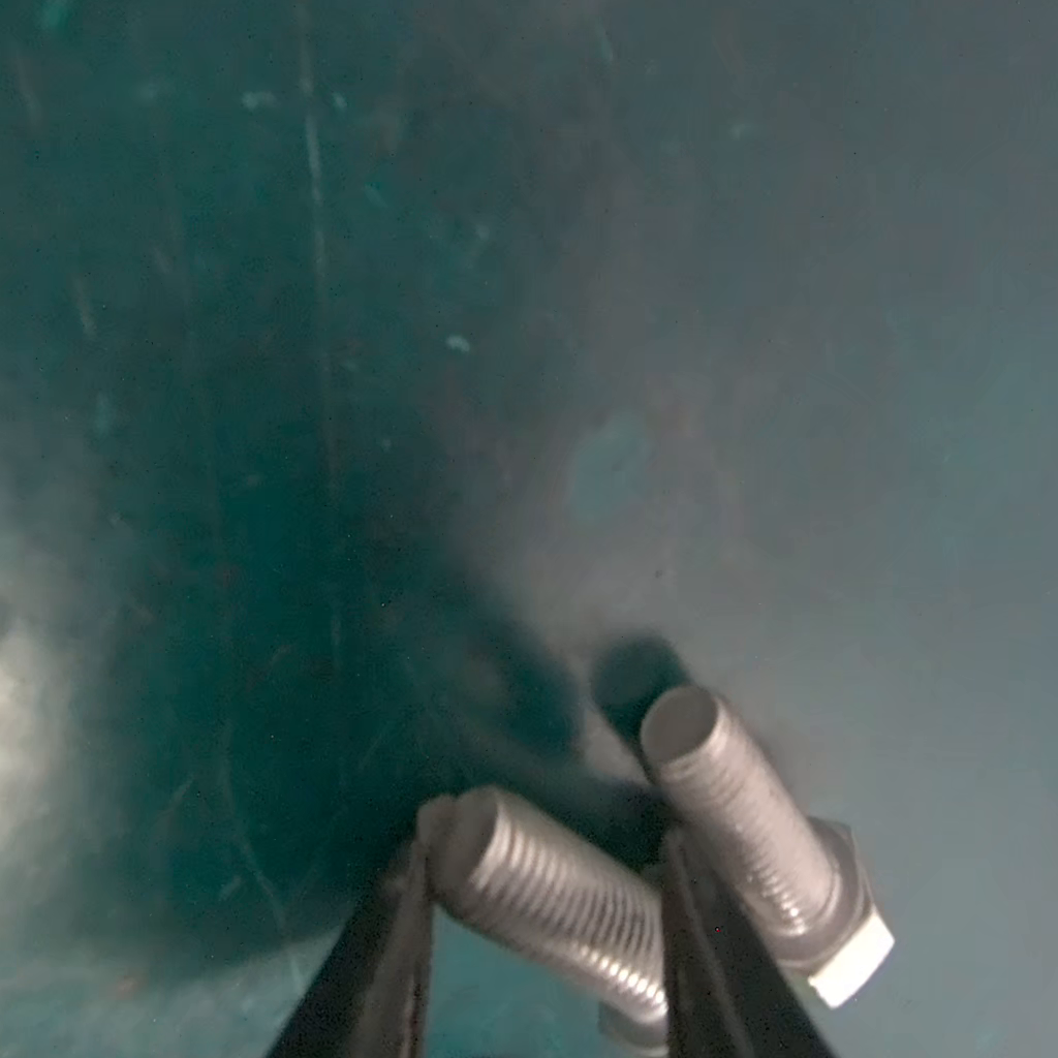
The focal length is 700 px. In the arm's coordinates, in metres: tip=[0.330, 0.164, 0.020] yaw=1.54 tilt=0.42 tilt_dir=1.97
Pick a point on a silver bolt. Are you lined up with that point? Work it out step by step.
Silver bolt: pixel (552, 907)
Spot straight below the gripper: (536, 874)
Gap right in the image ≈ 0.000 m
Gap up in the image ≈ 0.001 m
Image right, in the arm's axes = (cos(yaw), sin(yaw)) = (cos(1.54), sin(1.54)) = (0.031, 1.000)
Image up, in the arm's axes = (-sin(yaw), cos(yaw)) = (-1.000, 0.031)
Move = gap right · image right + gap up · image up = 0.000 · (0.031, 1.000) + 0.001 · (-1.000, 0.031) = (-0.001, 0.000) m
Goal = tip + move = (0.330, 0.164) + (-0.001, 0.000) = (0.329, 0.164) m
Distance to move = √((-0.001)² + 0.000²) = 0.001 m
Lined up (within 0.02 m)? 0.001 < 0.02, so yes
